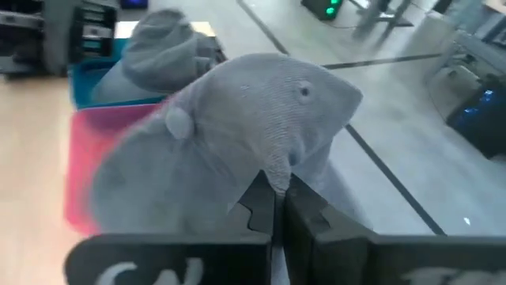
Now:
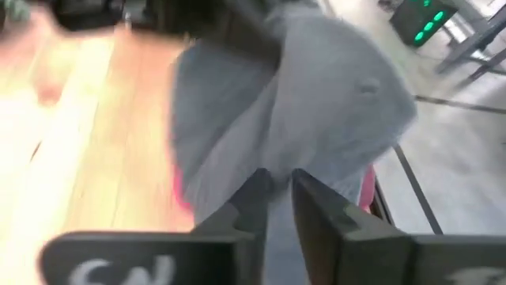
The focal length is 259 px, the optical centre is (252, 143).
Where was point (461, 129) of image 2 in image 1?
[388, 82]
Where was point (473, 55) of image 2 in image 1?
[379, 15]
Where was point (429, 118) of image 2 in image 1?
[359, 80]
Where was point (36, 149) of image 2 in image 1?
out of view
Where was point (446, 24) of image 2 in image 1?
out of view
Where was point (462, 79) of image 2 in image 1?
[377, 39]
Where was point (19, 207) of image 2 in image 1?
out of view
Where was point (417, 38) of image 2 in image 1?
[328, 12]
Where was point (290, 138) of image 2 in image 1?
moved
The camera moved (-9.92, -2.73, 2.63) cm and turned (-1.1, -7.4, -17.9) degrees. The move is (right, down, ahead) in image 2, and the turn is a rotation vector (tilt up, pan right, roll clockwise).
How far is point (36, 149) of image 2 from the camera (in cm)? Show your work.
Match in image 1: out of view, so can't triangulate
Depth by eye ≈ 31.1 cm
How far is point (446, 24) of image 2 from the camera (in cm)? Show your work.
Match in image 1: out of view, so can't triangulate
Depth by eye ≈ 309.3 cm
